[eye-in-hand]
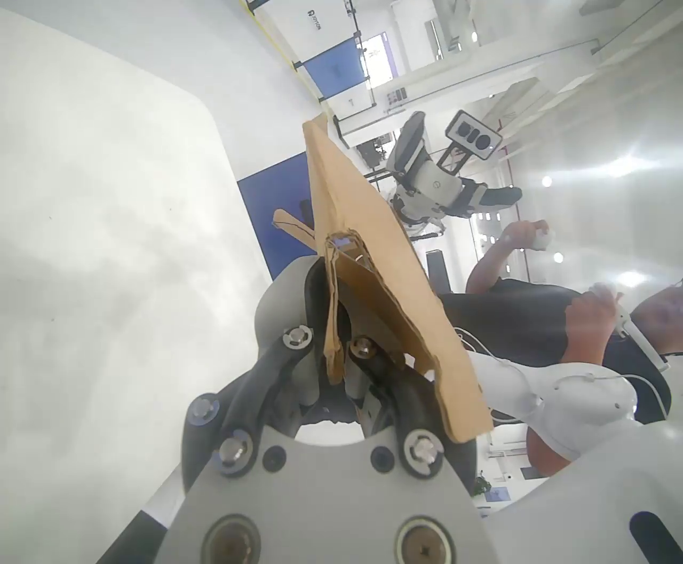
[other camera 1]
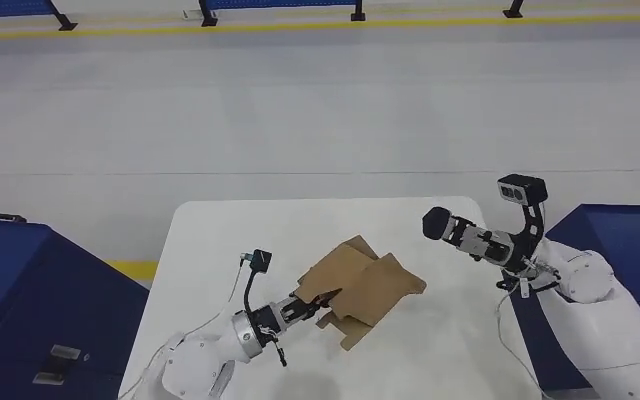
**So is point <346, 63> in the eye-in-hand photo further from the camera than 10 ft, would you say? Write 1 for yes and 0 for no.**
1

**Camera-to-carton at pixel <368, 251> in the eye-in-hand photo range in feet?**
0.3 ft.

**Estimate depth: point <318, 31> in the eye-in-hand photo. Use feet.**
11.3 ft.

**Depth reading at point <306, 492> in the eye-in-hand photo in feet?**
0.2 ft.

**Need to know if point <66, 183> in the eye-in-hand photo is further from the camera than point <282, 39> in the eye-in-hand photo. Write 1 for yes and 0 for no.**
0

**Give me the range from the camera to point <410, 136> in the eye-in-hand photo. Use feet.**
0.9 ft.

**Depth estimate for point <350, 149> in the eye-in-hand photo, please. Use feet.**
22.1 ft.

